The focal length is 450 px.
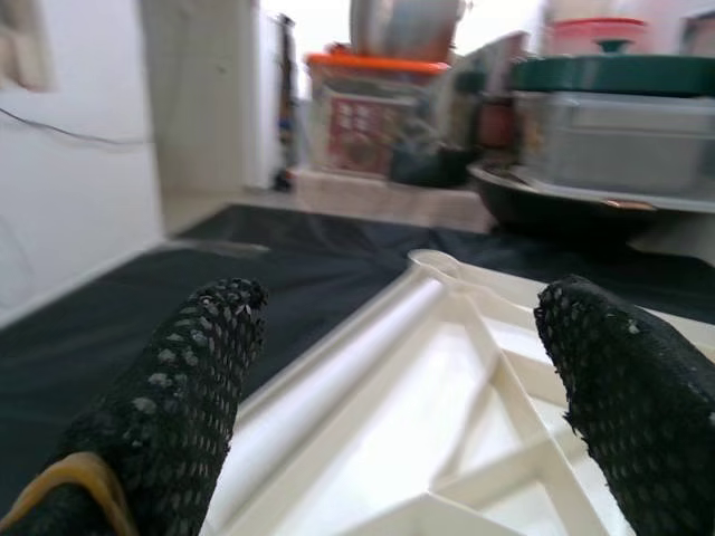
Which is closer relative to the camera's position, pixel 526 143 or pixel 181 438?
pixel 181 438

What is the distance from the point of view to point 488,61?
0.961 m

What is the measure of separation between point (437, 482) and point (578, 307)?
0.690 feet

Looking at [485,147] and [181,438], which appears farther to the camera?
[485,147]

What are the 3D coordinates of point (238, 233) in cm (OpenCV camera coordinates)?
(-18.7, -4.8, 68.4)

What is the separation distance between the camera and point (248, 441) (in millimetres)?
249

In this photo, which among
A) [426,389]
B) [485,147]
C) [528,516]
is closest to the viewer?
[528,516]

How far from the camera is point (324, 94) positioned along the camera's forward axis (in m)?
1.035

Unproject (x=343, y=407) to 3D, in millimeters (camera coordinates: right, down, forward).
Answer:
(-12, 94, 298)

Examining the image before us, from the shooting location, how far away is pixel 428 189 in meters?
1.022

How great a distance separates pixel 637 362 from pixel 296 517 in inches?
8.54

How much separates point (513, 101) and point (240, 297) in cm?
104.7

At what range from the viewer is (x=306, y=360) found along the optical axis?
1.090 feet

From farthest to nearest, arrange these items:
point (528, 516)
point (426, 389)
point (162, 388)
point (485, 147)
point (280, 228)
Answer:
1. point (485, 147)
2. point (280, 228)
3. point (426, 389)
4. point (528, 516)
5. point (162, 388)

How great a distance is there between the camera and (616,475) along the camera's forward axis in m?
0.073

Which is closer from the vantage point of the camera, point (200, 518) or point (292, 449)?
point (200, 518)

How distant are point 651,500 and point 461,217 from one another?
0.982 meters

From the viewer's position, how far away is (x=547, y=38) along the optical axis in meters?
1.027

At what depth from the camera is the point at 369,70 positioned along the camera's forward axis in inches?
39.03

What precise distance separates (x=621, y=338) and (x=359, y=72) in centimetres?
102.6

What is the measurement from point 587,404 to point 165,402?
0.232 feet

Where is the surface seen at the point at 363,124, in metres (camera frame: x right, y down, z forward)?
(0.006, -0.325, 1.033)

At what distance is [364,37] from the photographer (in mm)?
1045
